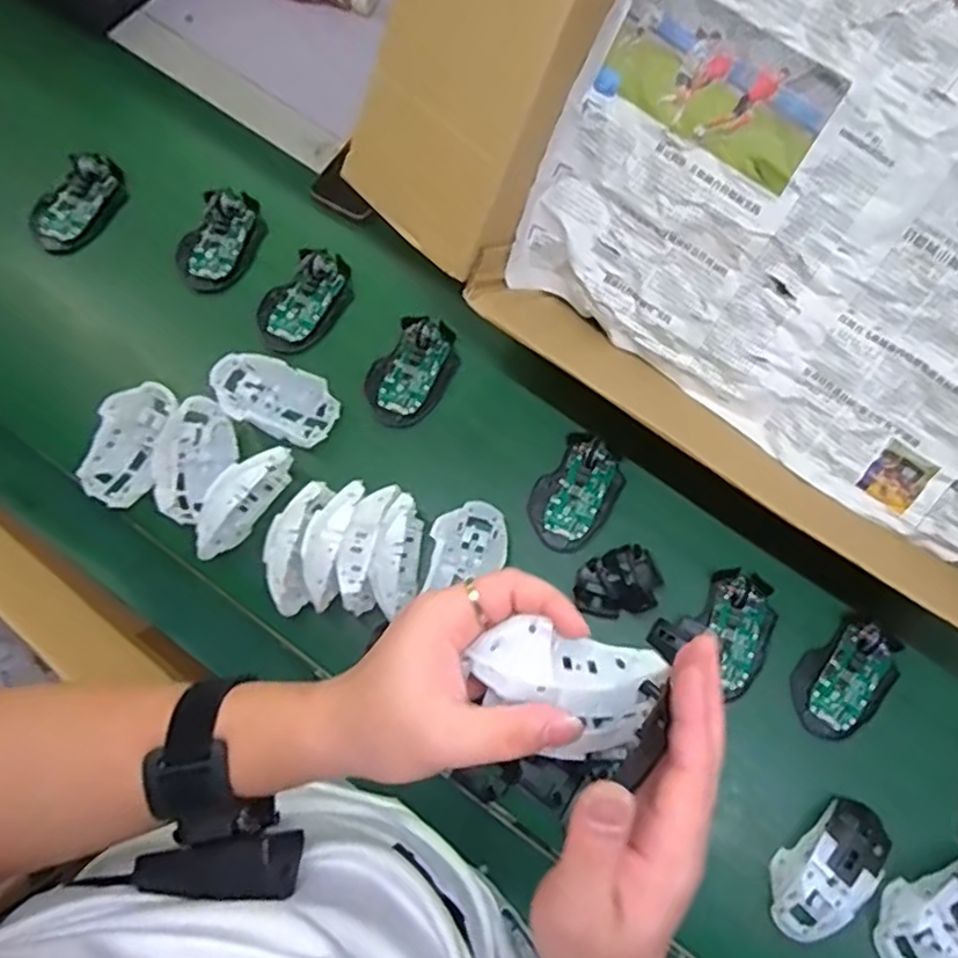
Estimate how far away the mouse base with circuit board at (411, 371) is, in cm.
68.2
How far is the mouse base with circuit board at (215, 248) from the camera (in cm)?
71.8
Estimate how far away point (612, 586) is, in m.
0.615
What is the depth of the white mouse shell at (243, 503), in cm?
61.1
